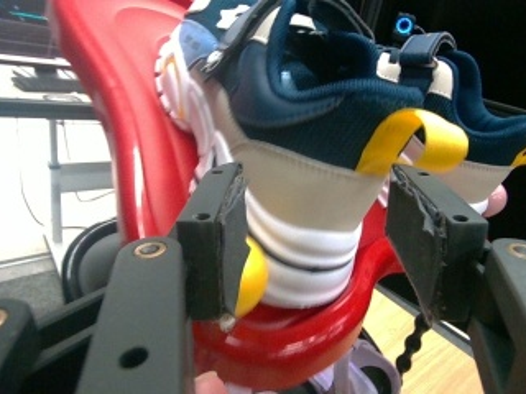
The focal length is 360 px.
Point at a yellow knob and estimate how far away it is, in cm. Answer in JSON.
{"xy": [253, 274], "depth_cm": 13.5}
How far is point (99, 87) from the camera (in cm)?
19.3
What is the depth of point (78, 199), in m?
2.011
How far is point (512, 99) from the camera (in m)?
1.172
